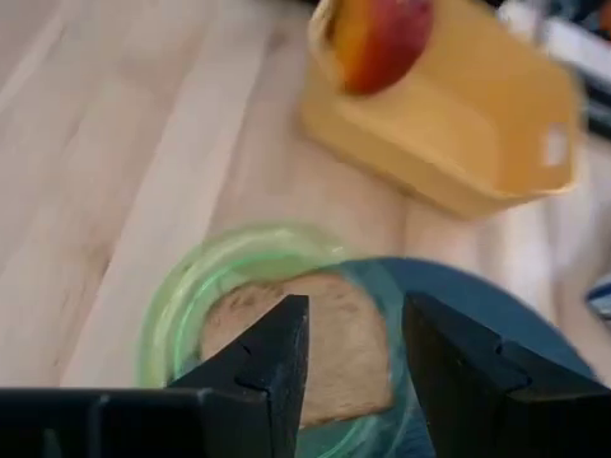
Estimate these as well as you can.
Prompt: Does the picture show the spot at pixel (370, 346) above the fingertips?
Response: No

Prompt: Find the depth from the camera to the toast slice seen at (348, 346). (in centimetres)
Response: 24.0 centimetres

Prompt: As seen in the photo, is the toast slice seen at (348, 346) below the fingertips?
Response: Yes

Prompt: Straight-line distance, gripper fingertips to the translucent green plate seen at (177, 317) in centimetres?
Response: 14.7 centimetres

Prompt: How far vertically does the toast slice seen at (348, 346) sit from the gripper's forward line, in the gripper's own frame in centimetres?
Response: Down 9.1 centimetres

